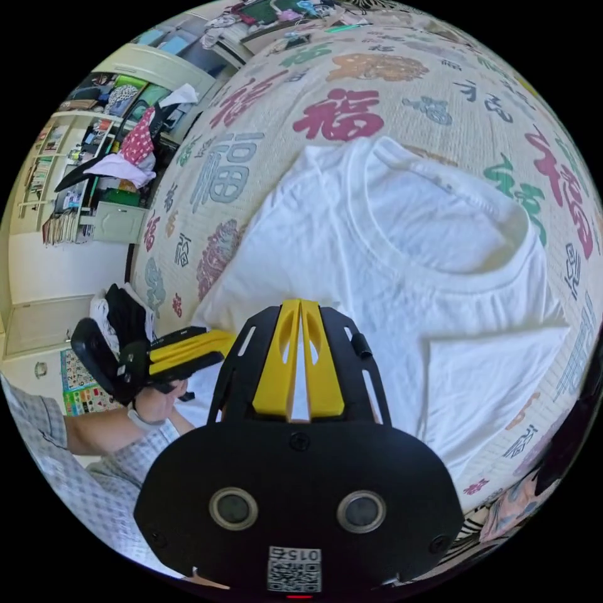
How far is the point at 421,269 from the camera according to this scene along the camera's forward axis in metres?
0.128

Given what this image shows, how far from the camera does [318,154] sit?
15.9 cm

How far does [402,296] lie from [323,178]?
14.4 centimetres

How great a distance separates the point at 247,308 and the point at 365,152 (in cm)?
22.7

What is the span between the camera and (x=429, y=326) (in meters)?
0.128

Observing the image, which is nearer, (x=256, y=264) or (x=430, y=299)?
(x=430, y=299)

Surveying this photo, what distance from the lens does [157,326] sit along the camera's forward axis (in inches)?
14.33

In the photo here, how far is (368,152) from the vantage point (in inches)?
5.35

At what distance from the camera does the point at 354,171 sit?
145mm

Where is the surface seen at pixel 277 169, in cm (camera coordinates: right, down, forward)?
(-2.8, -16.9, 18.3)

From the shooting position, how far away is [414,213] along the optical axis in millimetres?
126

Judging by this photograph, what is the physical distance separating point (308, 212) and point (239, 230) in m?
0.098

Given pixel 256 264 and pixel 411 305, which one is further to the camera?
pixel 256 264

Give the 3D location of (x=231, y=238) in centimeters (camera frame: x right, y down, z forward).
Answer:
(-9.3, -9.1, 22.1)

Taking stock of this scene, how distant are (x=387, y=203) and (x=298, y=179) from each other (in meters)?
0.102

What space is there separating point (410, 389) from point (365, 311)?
0.283 feet

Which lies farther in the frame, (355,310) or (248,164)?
(248,164)

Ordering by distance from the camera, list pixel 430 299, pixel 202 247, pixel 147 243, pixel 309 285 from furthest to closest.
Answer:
1. pixel 147 243
2. pixel 202 247
3. pixel 309 285
4. pixel 430 299

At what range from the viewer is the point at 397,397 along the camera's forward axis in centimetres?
14.1

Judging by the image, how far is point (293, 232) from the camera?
7.08 inches

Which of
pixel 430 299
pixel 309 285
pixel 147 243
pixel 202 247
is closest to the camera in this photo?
pixel 430 299

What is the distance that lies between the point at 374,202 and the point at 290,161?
0.388 ft

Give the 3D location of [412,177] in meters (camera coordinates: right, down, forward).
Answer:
(0.107, -0.121, 0.121)
